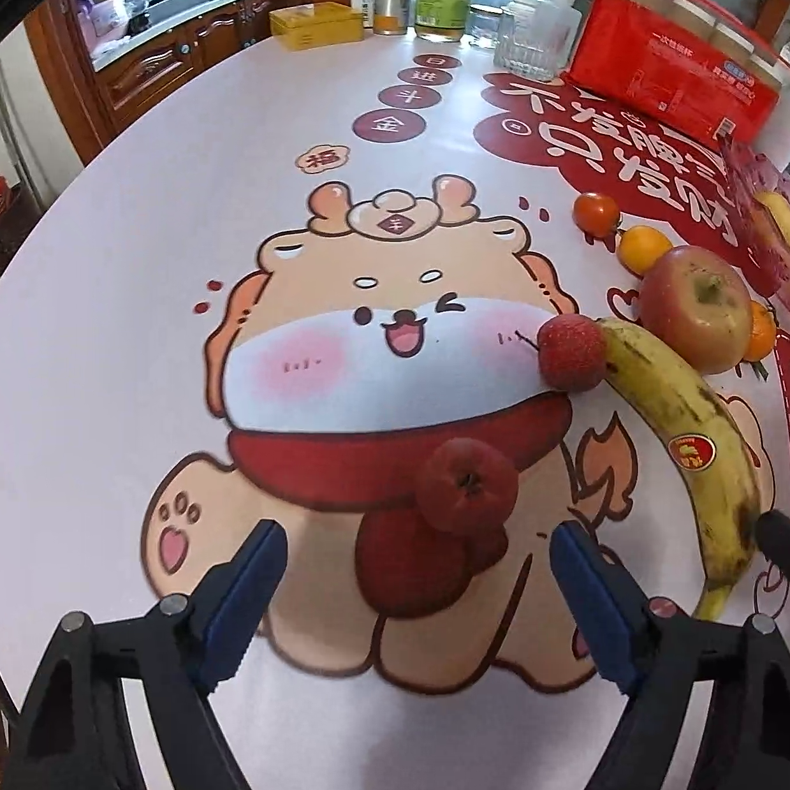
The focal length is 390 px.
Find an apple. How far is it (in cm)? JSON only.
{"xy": [467, 484], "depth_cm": 12.2}
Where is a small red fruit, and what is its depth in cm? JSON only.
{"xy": [569, 340], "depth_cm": 14.2}
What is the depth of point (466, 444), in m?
0.131
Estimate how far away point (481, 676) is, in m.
0.125
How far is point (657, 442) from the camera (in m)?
0.161
